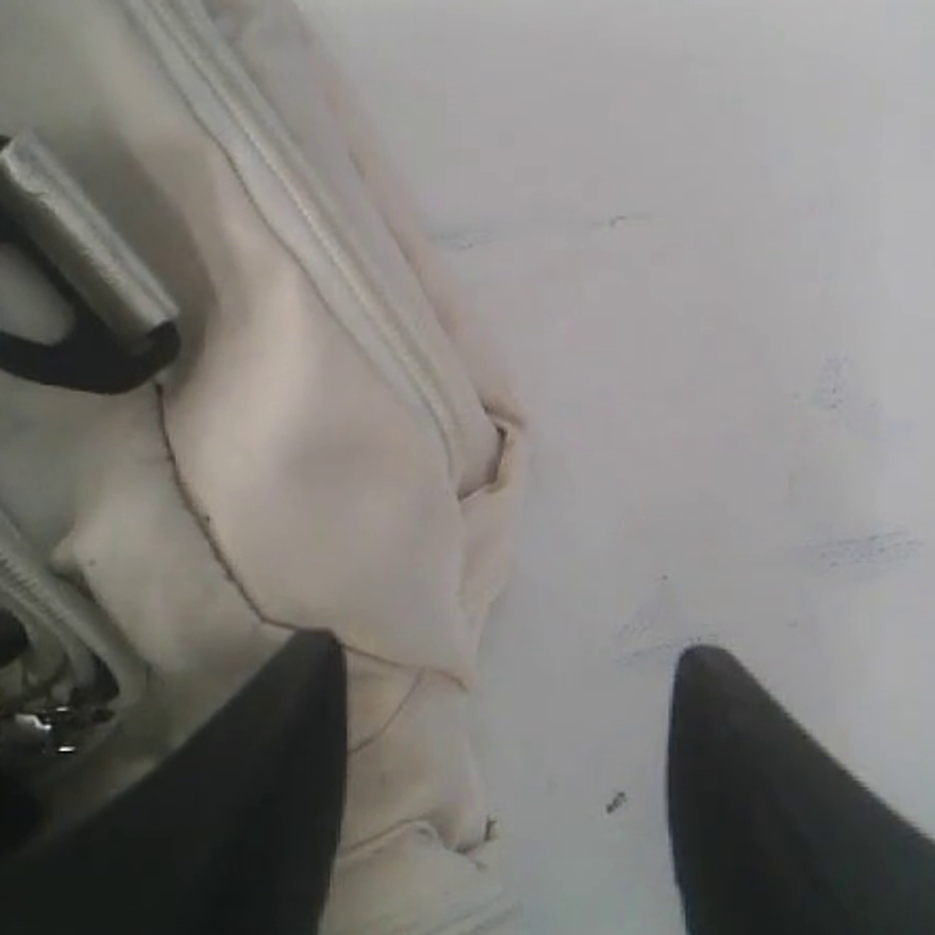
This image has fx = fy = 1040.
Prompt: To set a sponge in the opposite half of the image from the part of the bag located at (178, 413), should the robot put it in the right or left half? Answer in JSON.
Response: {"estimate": "right"}

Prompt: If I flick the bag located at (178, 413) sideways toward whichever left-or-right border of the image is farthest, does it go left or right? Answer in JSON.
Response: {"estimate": "right"}

